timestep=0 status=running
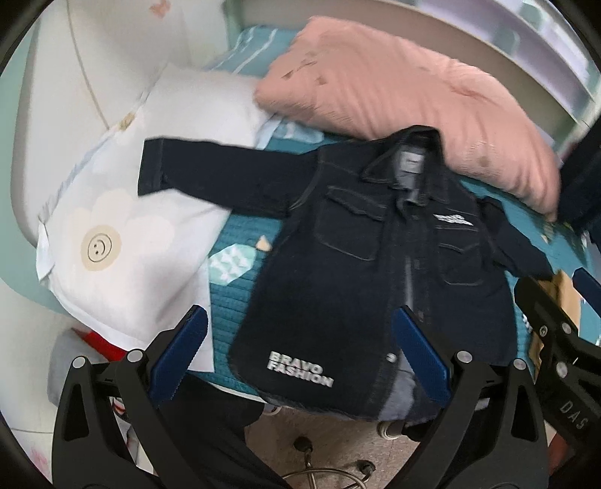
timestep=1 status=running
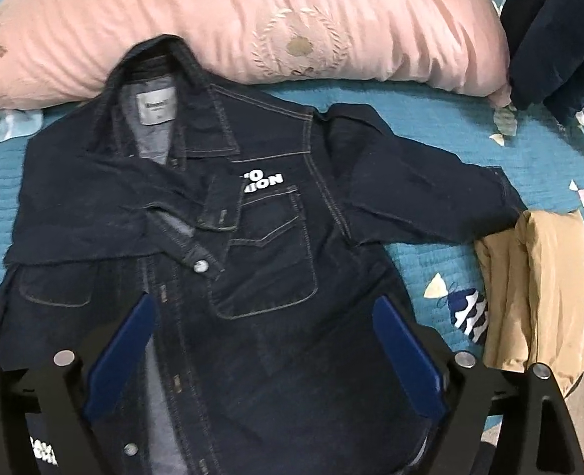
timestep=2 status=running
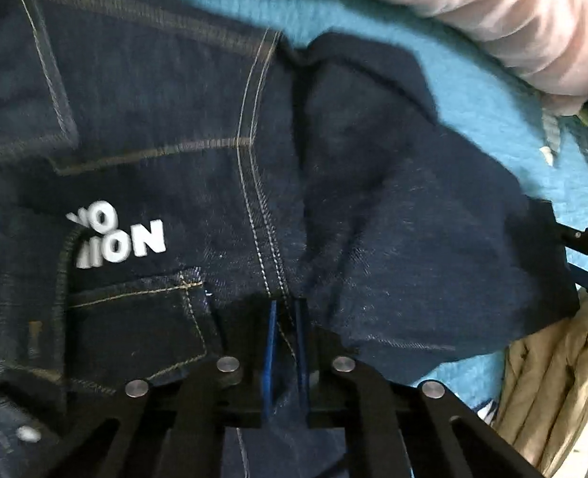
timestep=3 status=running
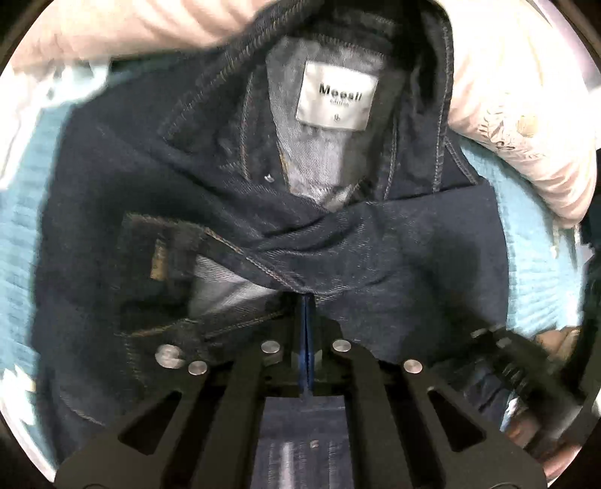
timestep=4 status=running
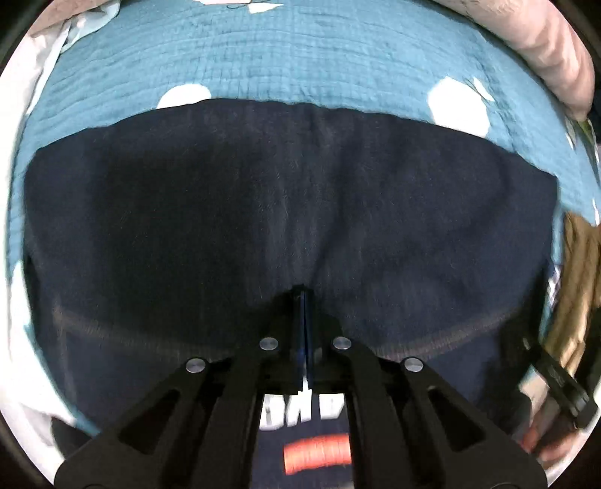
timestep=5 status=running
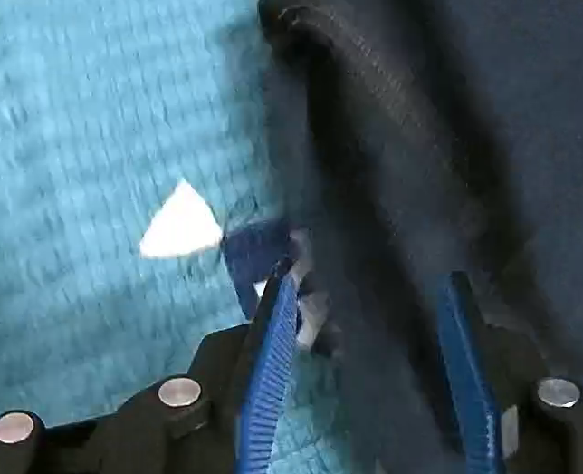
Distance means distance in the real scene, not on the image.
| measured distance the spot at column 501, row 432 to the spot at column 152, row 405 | 5.5cm |
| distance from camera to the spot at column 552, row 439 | 7.6cm |
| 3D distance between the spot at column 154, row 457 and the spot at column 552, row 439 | 6.0cm |
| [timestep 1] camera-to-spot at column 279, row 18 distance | 29.1cm |
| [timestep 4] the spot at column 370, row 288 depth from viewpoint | 12.9cm |
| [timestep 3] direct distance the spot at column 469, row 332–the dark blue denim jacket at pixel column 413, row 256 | 9.8cm |
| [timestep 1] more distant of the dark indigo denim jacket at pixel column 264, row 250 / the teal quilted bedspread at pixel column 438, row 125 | the teal quilted bedspread |
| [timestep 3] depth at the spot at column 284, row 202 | 13.2cm |
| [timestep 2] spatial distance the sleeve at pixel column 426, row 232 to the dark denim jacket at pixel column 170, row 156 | 13.9cm |
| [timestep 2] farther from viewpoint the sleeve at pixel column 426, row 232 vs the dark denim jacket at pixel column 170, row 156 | the sleeve |
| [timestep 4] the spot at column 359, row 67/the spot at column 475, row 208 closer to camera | the spot at column 475, row 208 |
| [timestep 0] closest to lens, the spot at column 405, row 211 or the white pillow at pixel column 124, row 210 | the white pillow at pixel column 124, row 210 |
